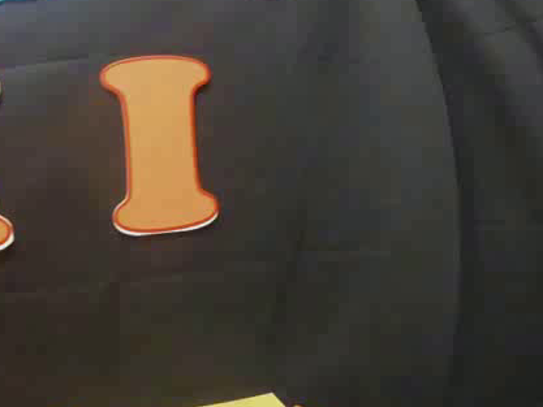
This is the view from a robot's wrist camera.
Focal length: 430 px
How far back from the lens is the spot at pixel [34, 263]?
53.2 cm.

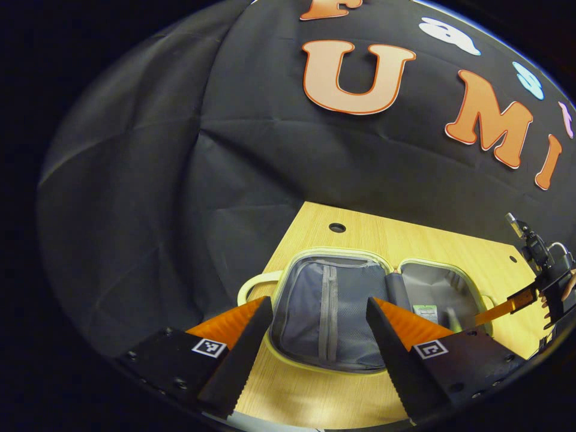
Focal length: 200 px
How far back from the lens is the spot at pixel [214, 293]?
93.7 cm.

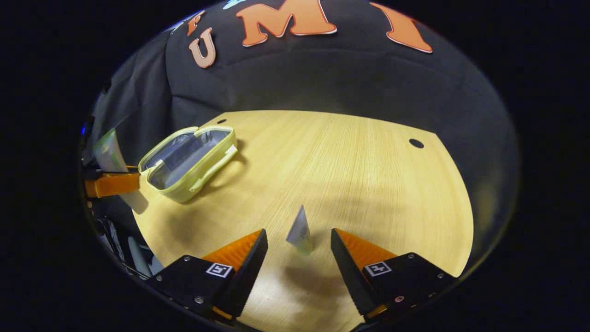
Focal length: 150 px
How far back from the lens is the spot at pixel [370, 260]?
7.9 cm.

